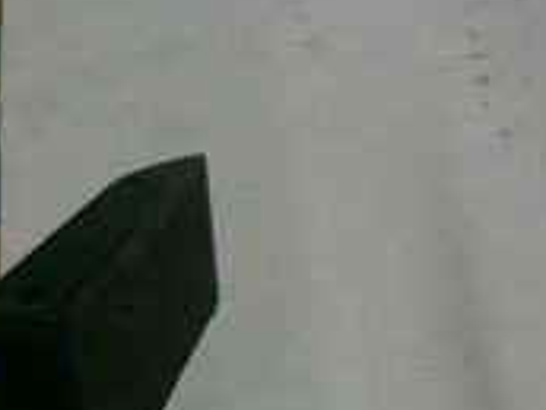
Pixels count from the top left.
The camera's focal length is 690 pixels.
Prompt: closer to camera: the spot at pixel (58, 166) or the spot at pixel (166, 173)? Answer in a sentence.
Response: From the camera's viewpoint, the closer of the spot at pixel (58, 166) and the spot at pixel (166, 173) is the spot at pixel (166, 173).

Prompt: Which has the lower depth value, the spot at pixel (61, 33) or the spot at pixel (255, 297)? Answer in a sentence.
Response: Looking at the spot at pixel (61, 33) and the spot at pixel (255, 297), the camera sits closer to the spot at pixel (255, 297).

